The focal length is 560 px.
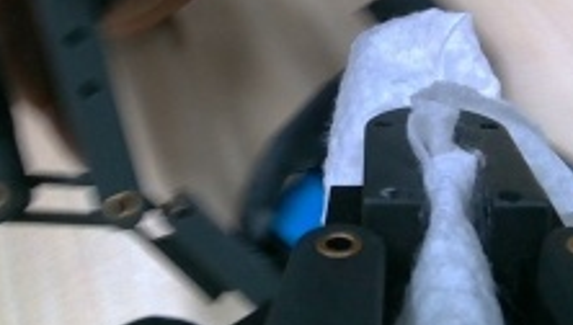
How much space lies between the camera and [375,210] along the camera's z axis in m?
0.07

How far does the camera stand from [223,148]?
185 mm

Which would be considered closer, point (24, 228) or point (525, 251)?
point (525, 251)

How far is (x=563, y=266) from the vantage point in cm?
6.1

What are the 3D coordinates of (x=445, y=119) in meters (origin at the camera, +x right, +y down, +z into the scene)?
(0.026, -0.007, 0.089)

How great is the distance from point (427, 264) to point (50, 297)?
5.37 inches

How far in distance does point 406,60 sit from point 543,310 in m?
0.05

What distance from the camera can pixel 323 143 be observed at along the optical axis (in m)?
0.14

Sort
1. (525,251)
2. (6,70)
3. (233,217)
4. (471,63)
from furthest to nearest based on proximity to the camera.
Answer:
(233,217) → (6,70) → (471,63) → (525,251)

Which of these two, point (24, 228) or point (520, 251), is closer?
point (520, 251)

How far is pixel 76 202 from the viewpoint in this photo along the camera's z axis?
7.41 inches

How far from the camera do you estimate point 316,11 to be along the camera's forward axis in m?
0.20

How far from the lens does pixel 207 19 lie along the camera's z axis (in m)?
0.21

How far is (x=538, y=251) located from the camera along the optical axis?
0.07 m

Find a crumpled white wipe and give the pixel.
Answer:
(447, 318)

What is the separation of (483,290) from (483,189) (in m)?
0.01

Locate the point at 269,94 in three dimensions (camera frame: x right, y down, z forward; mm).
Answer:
(-5, -23, 190)

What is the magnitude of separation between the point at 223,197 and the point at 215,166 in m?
0.01
